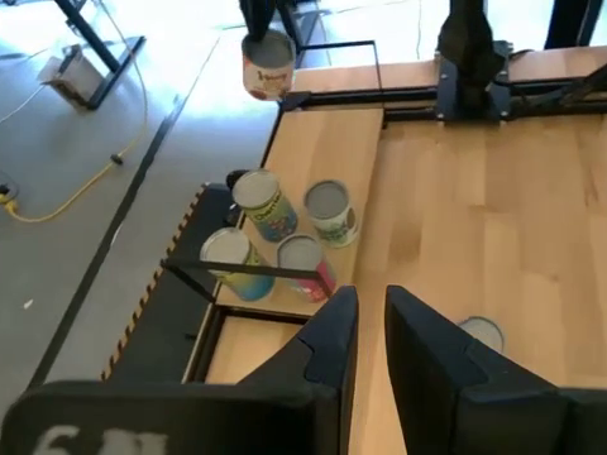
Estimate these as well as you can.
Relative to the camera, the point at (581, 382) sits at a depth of 18 in.
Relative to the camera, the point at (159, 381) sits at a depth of 61 in.
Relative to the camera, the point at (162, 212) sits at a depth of 80 in.
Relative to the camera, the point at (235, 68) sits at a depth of 100 in.
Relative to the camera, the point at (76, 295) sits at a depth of 75 in.
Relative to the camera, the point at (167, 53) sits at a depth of 112 in.
